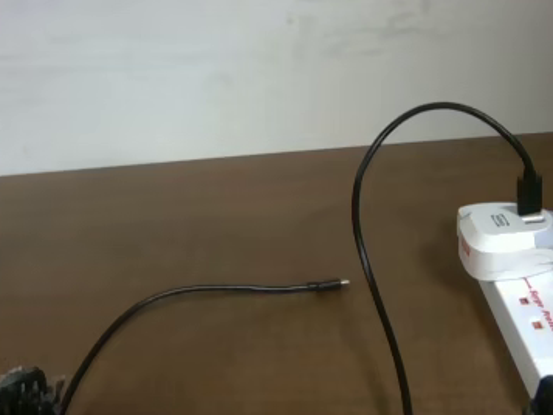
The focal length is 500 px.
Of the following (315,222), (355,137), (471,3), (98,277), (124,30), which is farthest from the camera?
(355,137)

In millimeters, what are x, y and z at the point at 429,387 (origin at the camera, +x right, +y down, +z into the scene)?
(91, 107, 294)

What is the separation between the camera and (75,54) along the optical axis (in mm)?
578

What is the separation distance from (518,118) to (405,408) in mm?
430

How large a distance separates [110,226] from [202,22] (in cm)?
24.1

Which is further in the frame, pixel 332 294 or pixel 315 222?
pixel 315 222

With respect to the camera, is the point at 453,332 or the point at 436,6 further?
the point at 436,6

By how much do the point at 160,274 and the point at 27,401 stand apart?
1.127ft

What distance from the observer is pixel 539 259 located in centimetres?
32.1

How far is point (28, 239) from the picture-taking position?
506 millimetres

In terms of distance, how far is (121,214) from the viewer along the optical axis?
0.527 m

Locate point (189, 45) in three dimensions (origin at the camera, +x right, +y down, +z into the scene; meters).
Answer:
(-0.096, -0.181, 0.566)

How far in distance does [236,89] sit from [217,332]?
1.059 ft

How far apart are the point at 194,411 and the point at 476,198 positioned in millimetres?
325

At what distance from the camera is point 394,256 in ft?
1.347

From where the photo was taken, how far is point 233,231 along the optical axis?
1.555 feet

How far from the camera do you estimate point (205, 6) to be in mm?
545

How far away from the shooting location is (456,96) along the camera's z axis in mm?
577

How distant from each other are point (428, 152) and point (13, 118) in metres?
0.498

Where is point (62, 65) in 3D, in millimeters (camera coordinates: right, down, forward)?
(-244, -162, 584)

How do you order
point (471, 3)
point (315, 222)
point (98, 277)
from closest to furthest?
1. point (98, 277)
2. point (315, 222)
3. point (471, 3)

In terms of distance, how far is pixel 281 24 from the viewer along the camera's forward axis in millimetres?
550
